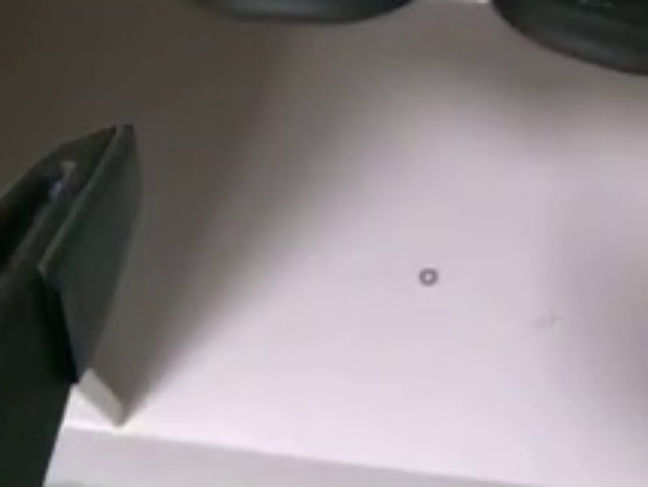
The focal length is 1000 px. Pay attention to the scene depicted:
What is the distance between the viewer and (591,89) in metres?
0.437

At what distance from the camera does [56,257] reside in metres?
0.104

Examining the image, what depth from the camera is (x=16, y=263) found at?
10.0 centimetres

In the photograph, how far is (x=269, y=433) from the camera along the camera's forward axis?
397 mm

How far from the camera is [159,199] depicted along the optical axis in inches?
17.60

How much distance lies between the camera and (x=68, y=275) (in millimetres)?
106

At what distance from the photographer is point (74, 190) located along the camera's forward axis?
111 mm
